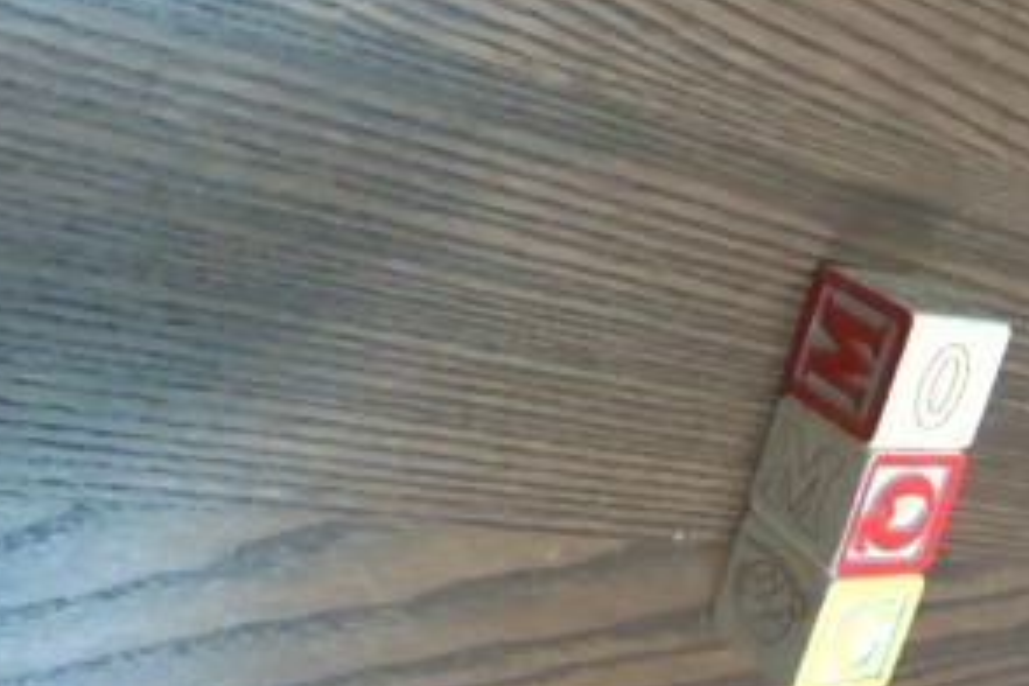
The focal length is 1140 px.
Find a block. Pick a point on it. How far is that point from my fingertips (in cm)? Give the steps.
Where the fingertips would meet: pixel (496, 593), depth ≈ 9.5 cm
Block: pixel (897, 348), depth ≈ 23.2 cm
Ahead = object depth - fingertip depth = 23.2 - 9.5 = 13.7 cm
Right of the fingertips ≈ 8.0 cm
Down from the fingertips ≈ -0.2 cm
Straight-line distance = sqrt(ahead^2 + right^2 + down^2) = sqrt(13.7^2 + 8.0^2 + (-0.2)^2) = 15.9 cm
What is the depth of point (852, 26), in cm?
23.9
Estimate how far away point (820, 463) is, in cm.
24.6
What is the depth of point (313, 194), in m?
0.198
